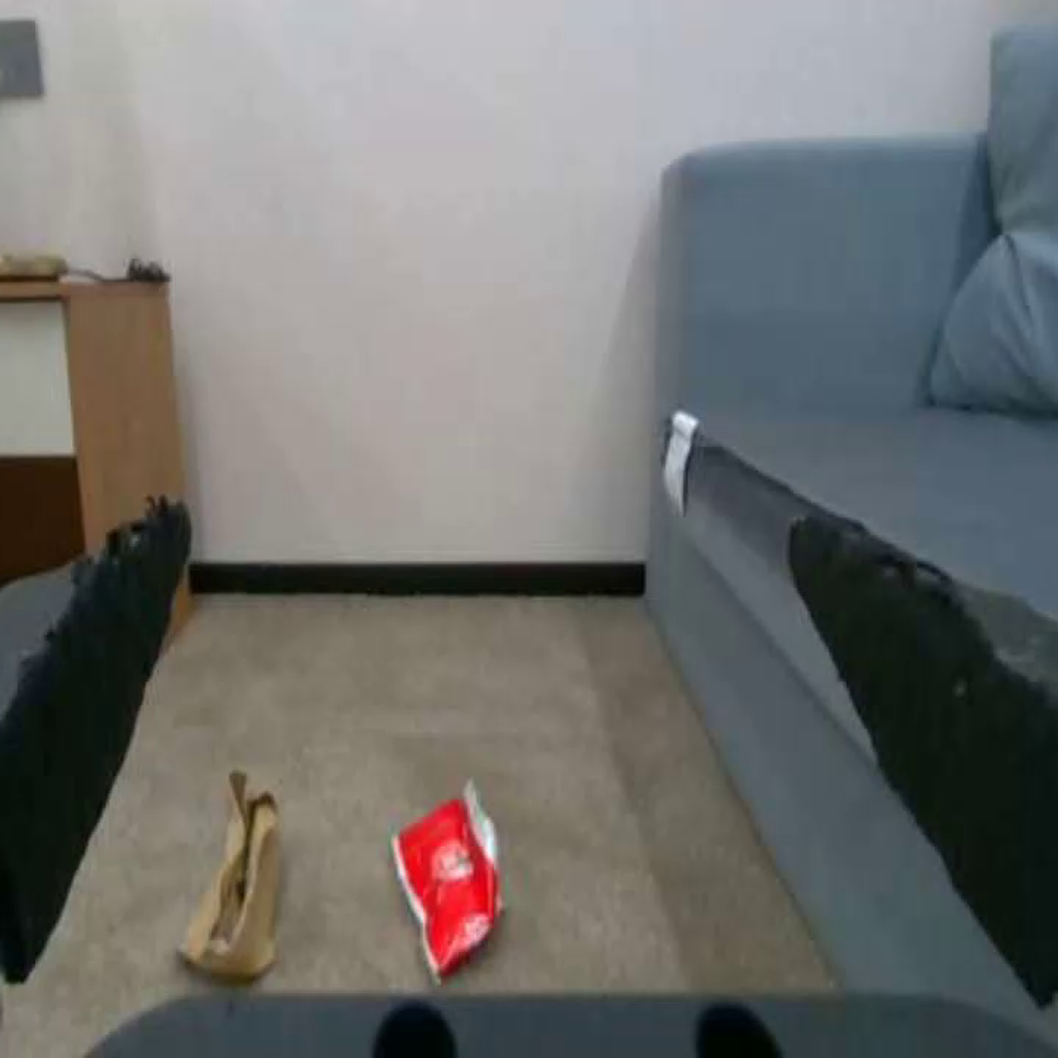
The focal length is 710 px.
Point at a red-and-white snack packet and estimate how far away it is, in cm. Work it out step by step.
Location: (445, 854)
Edges: (433, 811), (477, 946)
Apparent size = sqrt((477 - 433)^2 + (946 - 811)^2) = 142 px
True size ≈ 13.5 cm
Depth = focal length * true size / apparent size = 710 * 13.5 / 142 = 67.5 cm
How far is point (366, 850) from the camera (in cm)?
74.9
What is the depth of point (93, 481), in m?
0.936
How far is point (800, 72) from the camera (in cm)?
113.3
